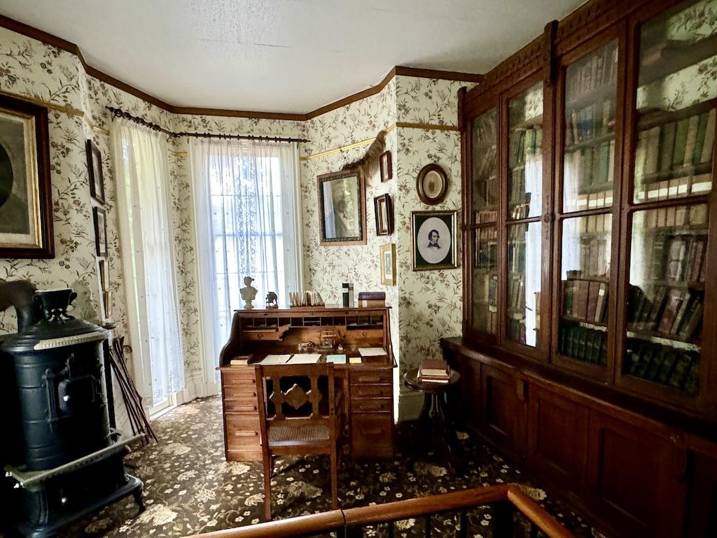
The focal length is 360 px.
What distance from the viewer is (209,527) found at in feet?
6.50

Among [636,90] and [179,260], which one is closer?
[636,90]

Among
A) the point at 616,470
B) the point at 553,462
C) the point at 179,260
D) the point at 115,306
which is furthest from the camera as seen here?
the point at 179,260

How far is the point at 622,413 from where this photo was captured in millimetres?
1986

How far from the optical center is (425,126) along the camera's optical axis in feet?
10.9

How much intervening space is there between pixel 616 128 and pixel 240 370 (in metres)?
2.78

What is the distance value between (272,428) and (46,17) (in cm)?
297

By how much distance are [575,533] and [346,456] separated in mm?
1435

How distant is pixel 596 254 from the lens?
7.80 feet

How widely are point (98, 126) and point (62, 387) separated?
7.05 ft

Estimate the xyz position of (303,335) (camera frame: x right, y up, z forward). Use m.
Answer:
(-0.51, -0.59, 3.10)

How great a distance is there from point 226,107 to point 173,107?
55 centimetres

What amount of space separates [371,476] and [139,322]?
240 centimetres

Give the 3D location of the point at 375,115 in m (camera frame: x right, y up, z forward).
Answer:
(0.11, 1.44, 3.51)

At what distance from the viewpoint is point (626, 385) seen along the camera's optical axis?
7.03 feet

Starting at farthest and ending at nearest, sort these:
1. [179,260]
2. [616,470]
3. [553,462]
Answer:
[179,260]
[553,462]
[616,470]

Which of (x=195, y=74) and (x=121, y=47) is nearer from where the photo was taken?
(x=121, y=47)

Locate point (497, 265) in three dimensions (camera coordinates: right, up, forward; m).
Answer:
(1.07, 0.02, 3.08)

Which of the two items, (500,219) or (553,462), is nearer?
(553,462)

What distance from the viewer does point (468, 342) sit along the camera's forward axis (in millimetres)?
3405

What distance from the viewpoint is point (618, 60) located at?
7.23 feet

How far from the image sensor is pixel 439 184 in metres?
3.39

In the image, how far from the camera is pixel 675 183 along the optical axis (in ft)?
6.55
